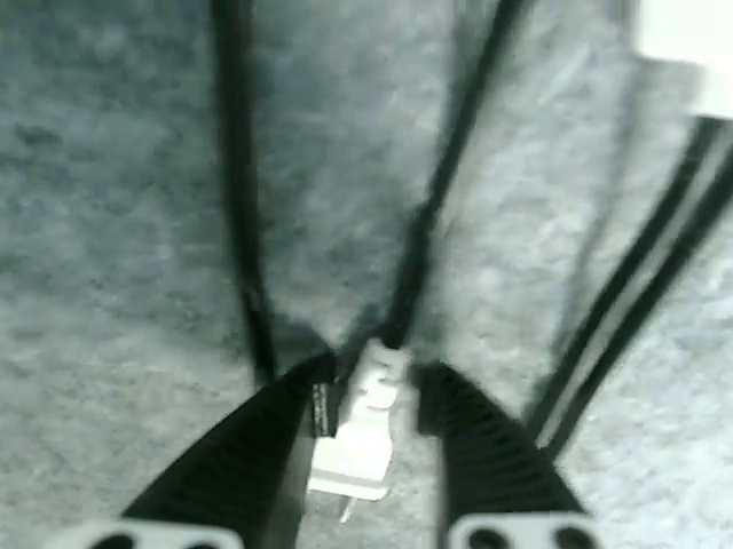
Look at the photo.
Question: Which has the larger distance to the camera, the spot at (403, 279) or the spot at (322, 500)?
Options: the spot at (403, 279) | the spot at (322, 500)
Answer: the spot at (322, 500)

Question: I need to know which is nearer the camera, the spot at (568, 350) or the spot at (528, 502).
Options: the spot at (528, 502) | the spot at (568, 350)
Answer: the spot at (528, 502)

Question: Of the two, the spot at (136, 170) and the spot at (540, 381), which one is farther back?
Options: the spot at (540, 381) | the spot at (136, 170)
Answer: the spot at (540, 381)

Question: What's the depth of the spot at (441, 410) in this frame?
Options: 102 millimeters | 52 millimeters
Answer: 102 millimeters

Question: Based on this photo, what's the distance between the spot at (403, 279) and the spot at (528, 502)?
Options: 21 millimeters | 45 millimeters | 15 millimeters | 31 millimeters
Answer: 45 millimeters

Question: How far apart, point to point, are the spot at (540, 381) and the spot at (441, 410)?
Options: 30 millimeters | 17 millimeters
Answer: 30 millimeters

Question: How distant is the spot at (322, 500) from the spot at (136, 170)?
Options: 99 millimeters | 159 millimeters | 255 millimeters
Answer: 99 millimeters

